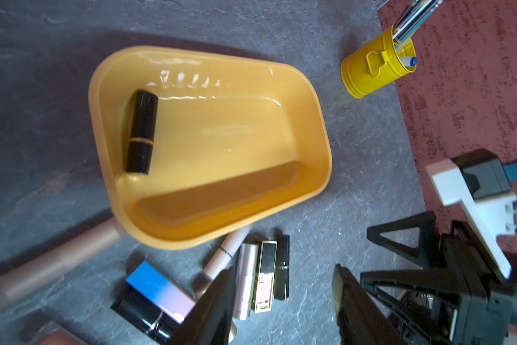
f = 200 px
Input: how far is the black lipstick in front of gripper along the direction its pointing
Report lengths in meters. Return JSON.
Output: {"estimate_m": 0.126}
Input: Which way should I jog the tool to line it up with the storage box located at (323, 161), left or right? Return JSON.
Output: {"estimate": "right"}
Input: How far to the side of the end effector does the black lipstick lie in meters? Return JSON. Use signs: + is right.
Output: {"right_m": -0.140}
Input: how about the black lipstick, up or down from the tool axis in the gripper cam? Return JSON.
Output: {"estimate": "up"}
